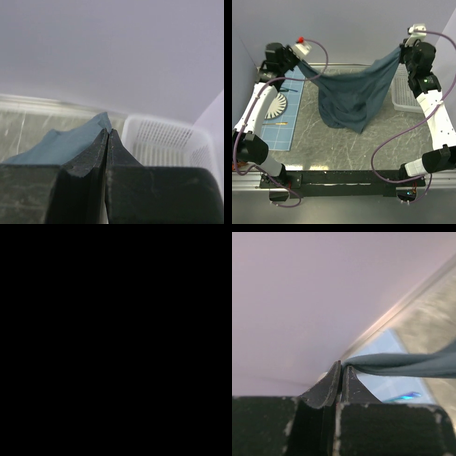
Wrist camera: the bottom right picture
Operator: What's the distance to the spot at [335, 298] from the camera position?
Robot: 47.3 centimeters
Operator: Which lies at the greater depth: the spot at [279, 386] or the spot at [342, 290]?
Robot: The spot at [279, 386]
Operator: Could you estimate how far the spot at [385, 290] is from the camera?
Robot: 52.0 centimeters
